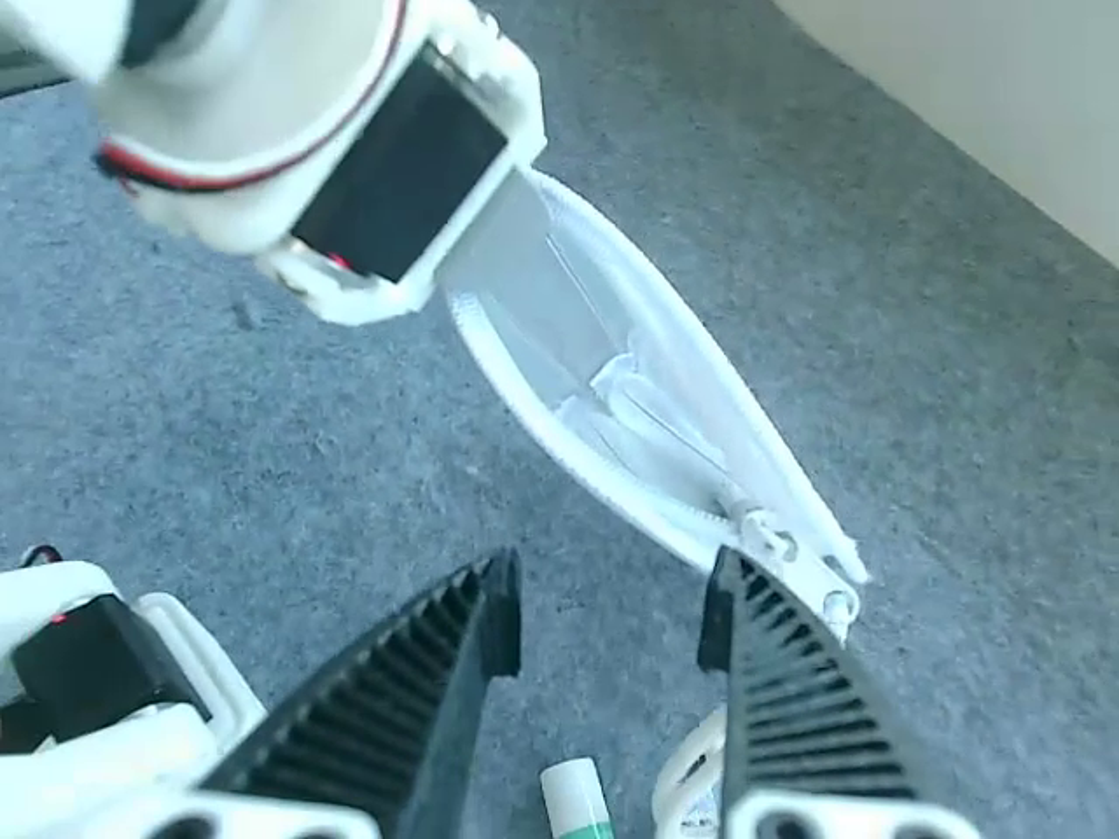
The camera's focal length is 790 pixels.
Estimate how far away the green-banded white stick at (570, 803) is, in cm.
26.3
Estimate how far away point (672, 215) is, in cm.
46.7
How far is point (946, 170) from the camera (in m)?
0.507
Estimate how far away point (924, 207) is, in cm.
48.4
